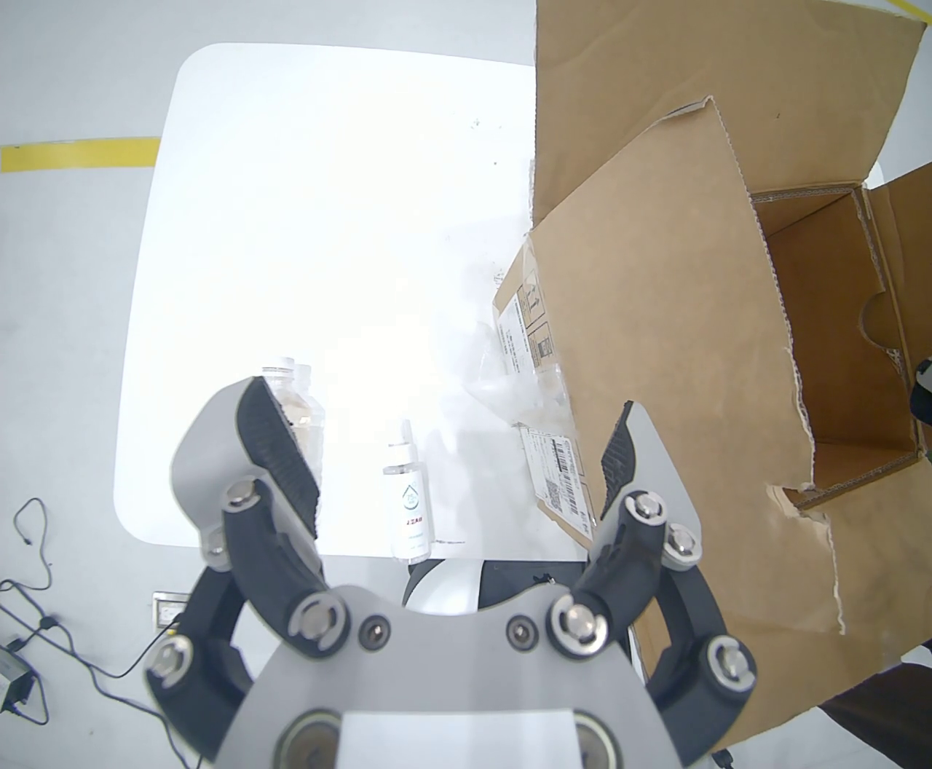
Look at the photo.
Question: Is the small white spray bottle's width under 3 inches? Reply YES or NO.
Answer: YES

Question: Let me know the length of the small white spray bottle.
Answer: 5.3 inches

